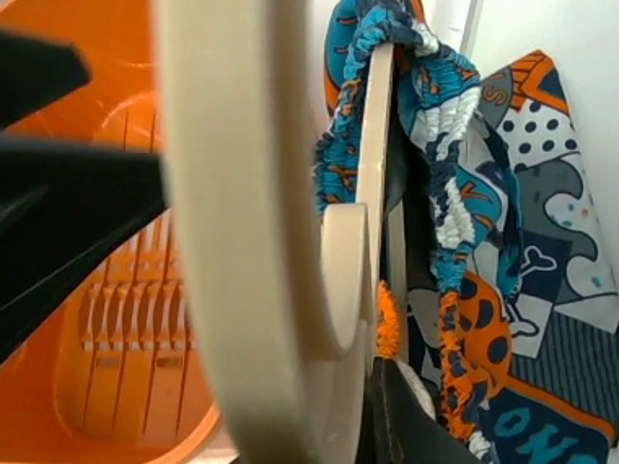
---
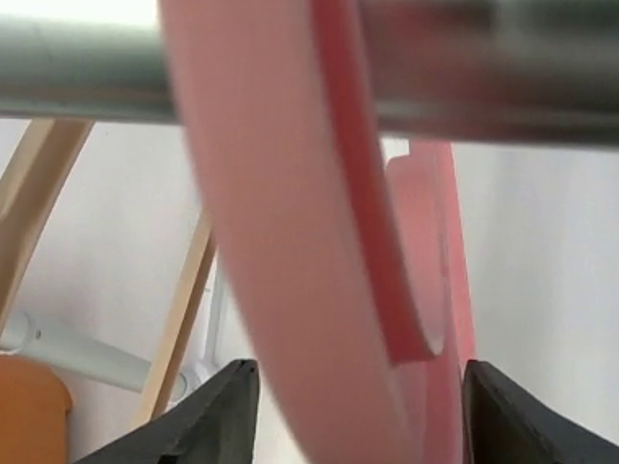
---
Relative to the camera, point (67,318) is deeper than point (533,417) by 49.7cm.
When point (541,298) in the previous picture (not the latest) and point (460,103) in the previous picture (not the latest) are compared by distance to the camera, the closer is point (460,103) in the previous picture (not the latest).
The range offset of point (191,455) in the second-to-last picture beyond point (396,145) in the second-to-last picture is 16.0cm.
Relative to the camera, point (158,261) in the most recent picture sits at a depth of 59.8cm.
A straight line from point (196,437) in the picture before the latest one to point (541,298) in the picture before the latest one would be 26.8cm long.
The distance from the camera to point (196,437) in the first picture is 36.9cm.
